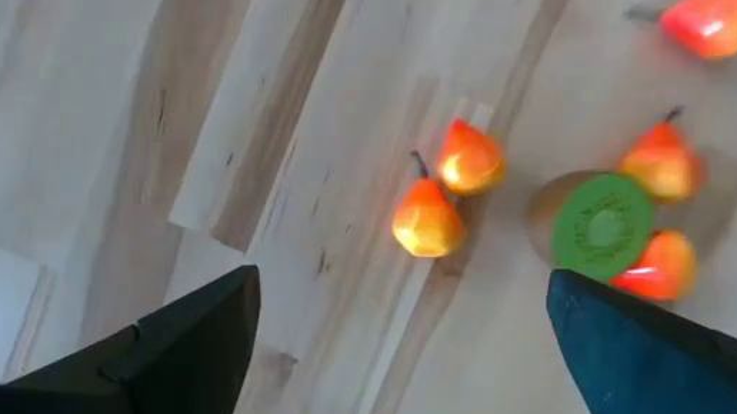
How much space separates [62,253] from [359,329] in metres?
0.16

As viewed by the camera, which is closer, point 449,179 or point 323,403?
point 449,179

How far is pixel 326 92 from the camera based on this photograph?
0.744 feet

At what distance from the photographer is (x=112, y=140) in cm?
23.2

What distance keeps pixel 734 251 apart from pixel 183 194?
0.27 meters

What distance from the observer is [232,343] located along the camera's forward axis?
0.290 ft

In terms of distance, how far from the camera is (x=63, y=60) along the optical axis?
23.2 centimetres

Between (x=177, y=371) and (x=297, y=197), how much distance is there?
0.16m

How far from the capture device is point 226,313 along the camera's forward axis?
8.5cm

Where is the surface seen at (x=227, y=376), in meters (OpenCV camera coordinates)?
(-0.027, 0.033, 0.087)

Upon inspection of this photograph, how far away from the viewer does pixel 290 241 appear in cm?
23.0

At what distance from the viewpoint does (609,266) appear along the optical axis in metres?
0.20

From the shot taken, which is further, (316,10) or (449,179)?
(316,10)

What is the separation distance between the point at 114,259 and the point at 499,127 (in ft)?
0.67

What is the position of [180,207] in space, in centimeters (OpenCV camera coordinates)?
(-9.5, 0.0, 23.2)

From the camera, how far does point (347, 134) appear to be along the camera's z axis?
227 mm

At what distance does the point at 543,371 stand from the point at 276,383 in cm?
13.3

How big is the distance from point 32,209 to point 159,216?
6.9 centimetres

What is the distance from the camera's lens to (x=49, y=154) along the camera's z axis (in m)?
0.23

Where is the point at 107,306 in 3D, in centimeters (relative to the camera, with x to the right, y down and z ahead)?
(-13.5, 5.1, 23.5)
